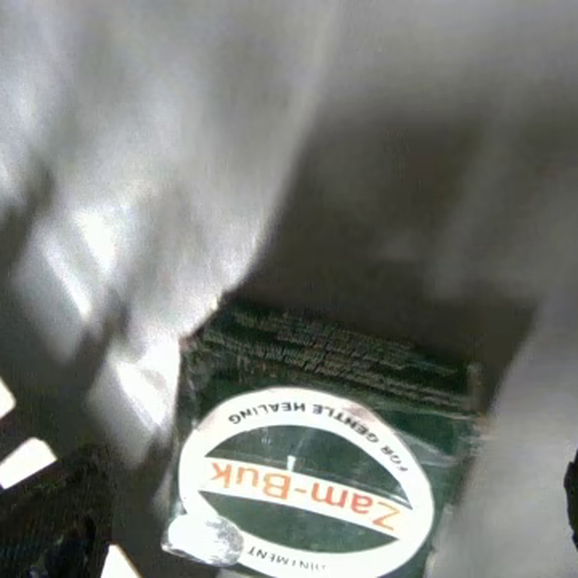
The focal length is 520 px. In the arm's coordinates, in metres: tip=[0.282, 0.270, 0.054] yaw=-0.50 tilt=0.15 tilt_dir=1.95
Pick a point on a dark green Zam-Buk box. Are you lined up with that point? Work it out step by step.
Dark green Zam-Buk box: at (326, 427)
Where the gripper would land: (338, 434)
Error right in the image ≈ -0.002 m
Error up in the image ≈ 0.001 m
Image right, in the arm's axes = (cos(yaw), sin(yaw)) = (cos(-0.50), sin(-0.50)) = (0.878, -0.479)
Image up, in the arm's axes = (-sin(yaw), cos(yaw)) = (0.479, 0.878)
Move = error right × image right + error up × image up = -0.002 × (0.878, -0.479) + 0.001 × (0.479, 0.878) = (-0.001, 0.002) m
Target = tip + move = (0.282, 0.270) + (-0.001, 0.002) = (0.281, 0.272) m
Length of the move = √((-0.001)² + 0.002²) = 0.002 m
Lined up (within 0.02 m)? 0.002 < 0.02, so yes
